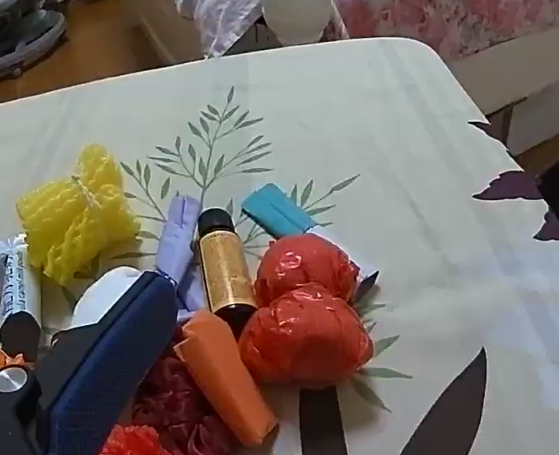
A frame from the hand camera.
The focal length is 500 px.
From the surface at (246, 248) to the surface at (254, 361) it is 8.4 cm.
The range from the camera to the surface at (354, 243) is 26.2 cm.
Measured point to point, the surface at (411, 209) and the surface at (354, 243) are 4.1 cm apart.
